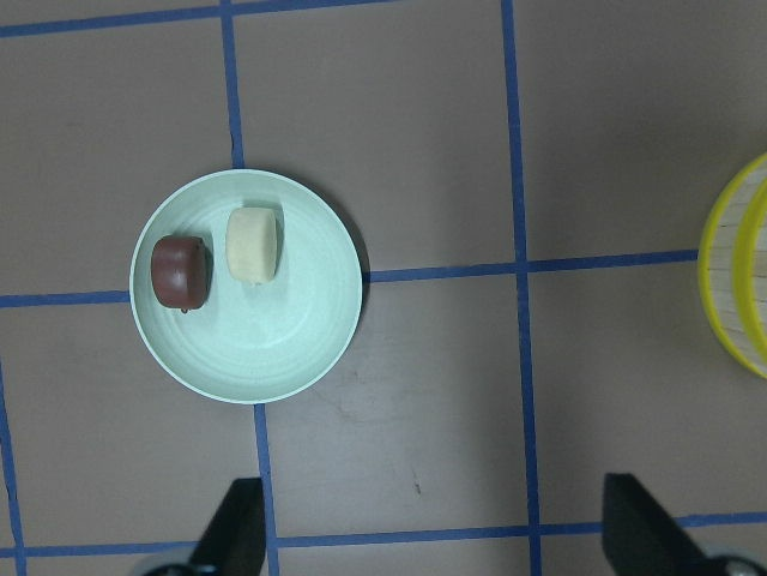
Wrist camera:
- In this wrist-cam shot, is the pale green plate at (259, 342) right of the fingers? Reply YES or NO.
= NO
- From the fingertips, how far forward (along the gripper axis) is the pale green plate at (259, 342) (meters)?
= 0.338
